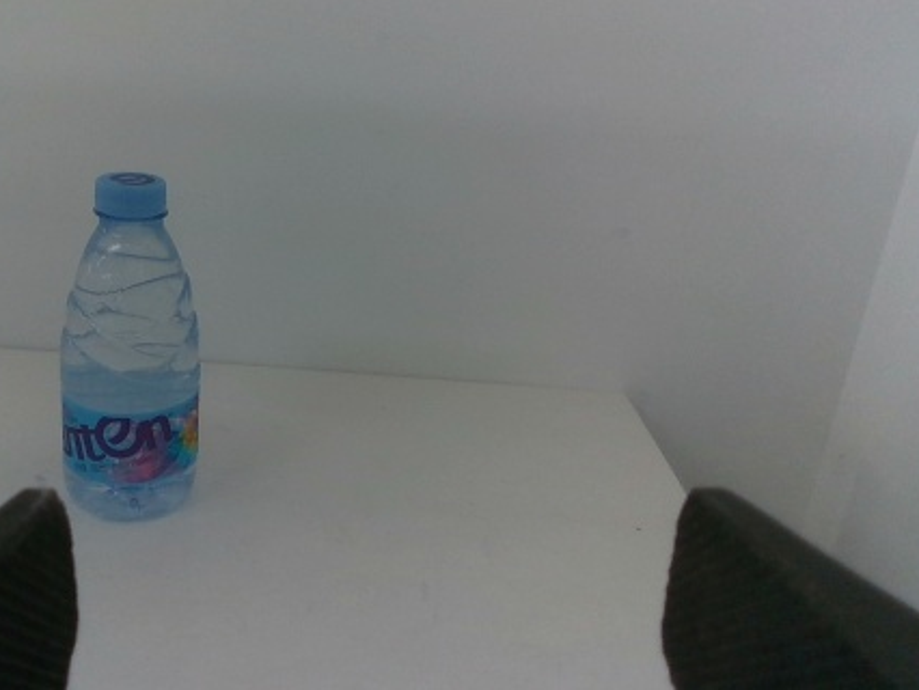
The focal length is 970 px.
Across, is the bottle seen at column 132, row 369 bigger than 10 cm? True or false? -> False.
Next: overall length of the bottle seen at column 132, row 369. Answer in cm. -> About 16.4 cm.
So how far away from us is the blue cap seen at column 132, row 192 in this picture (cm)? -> About 43.2 cm.
